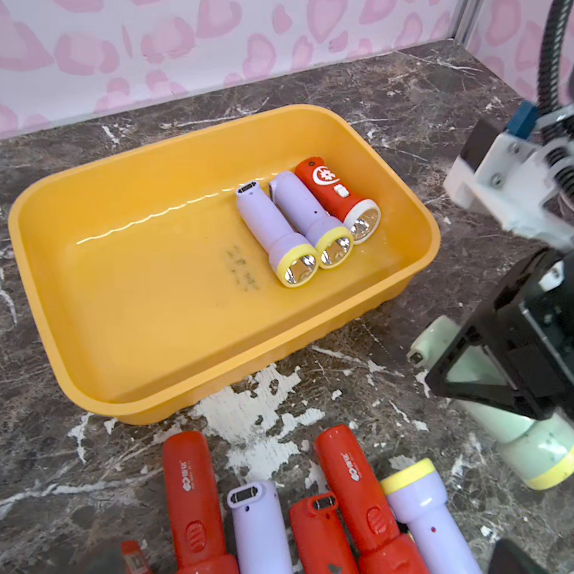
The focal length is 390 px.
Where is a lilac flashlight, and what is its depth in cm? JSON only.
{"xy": [292, 257], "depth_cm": 37.3}
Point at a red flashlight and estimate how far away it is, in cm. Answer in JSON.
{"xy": [392, 565], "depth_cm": 26.4}
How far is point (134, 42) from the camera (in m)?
0.51
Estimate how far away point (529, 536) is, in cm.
32.0
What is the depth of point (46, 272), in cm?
35.6
